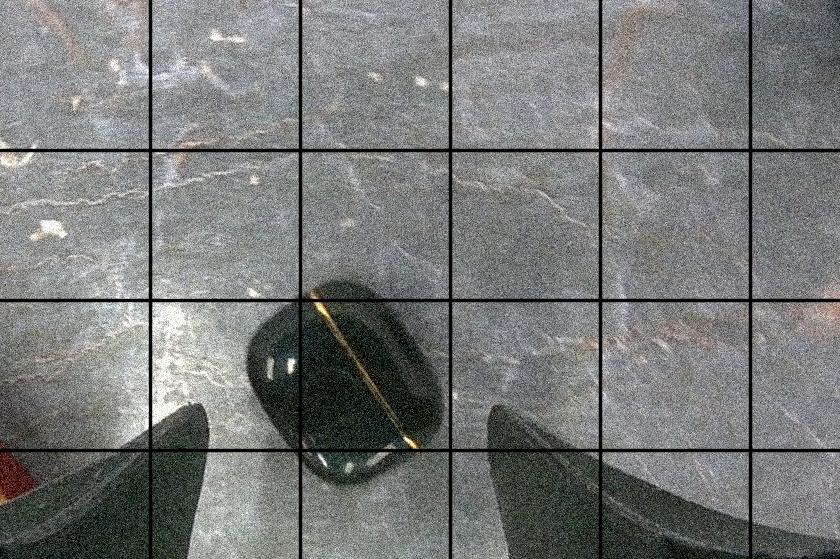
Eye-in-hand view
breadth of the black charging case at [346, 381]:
4.4 cm
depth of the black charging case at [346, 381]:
15.3 cm
